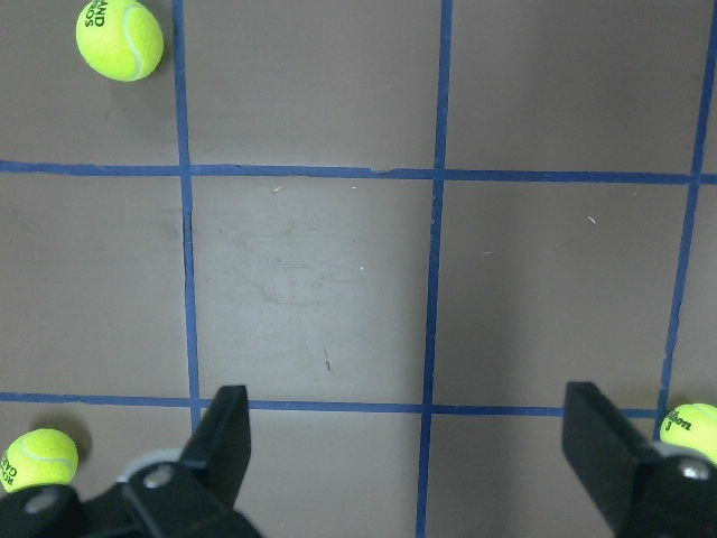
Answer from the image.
Question: does the spot at pixel [560, 371] exceed 50 in in distance from the camera
Yes or no?
Answer: no

Question: What is the distance between the spot at pixel [450, 253] and the spot at pixel [560, 371], measured point to point? Answer in inches.
Answer: Going straight from the spot at pixel [450, 253] to the spot at pixel [560, 371] covers 6.6 in.

Question: I'd like the distance from the camera to the spot at pixel [494, 206]. Answer in inches.
Answer: Seen from the camera, the spot at pixel [494, 206] lies at a depth of 19.6 in.

Question: For this image, determine the depth of the spot at pixel [510, 56]. Answer in inches.
Answer: The camera sees the spot at pixel [510, 56] at a depth of 18.5 in.

